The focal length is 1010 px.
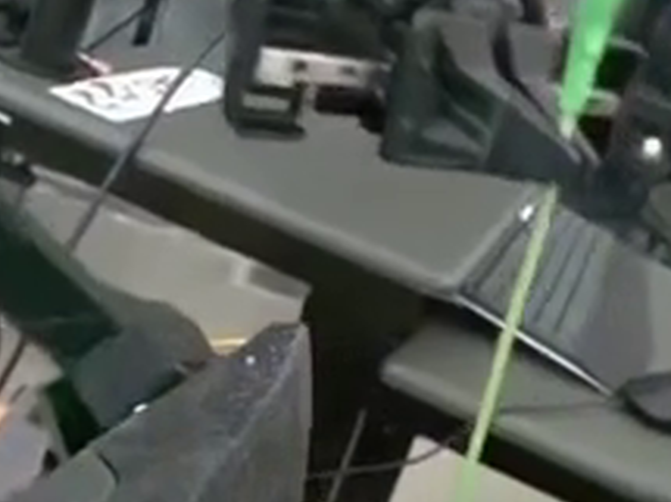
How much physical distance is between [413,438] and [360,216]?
0.600ft

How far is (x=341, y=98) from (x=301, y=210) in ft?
1.406

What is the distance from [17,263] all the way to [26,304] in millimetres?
20

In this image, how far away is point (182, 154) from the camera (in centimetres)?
82.3

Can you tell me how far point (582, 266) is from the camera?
1.049 m

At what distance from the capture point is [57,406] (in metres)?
0.520

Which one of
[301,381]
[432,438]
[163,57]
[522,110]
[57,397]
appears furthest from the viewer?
[163,57]

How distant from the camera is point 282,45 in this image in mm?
354

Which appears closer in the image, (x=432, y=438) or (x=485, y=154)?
(x=485, y=154)

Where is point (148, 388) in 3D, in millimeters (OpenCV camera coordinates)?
(-86, 63, 481)

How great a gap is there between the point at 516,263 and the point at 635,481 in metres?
0.273

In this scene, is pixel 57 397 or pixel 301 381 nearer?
pixel 301 381

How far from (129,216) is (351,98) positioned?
495 millimetres

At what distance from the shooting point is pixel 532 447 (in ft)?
2.454

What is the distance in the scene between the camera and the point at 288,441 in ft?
0.295

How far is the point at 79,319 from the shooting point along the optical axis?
461 millimetres

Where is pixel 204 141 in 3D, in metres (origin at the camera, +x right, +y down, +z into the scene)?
(-0.110, -0.094, 0.870)

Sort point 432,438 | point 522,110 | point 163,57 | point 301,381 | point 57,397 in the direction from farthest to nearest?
point 163,57
point 432,438
point 57,397
point 522,110
point 301,381

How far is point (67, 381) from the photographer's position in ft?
1.682

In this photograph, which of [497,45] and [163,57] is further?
[163,57]

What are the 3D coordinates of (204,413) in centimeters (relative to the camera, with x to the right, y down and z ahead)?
(-1.0, 1.3, 8.4)

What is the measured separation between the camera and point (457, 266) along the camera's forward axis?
0.803 m

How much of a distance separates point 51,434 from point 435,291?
29.5 cm
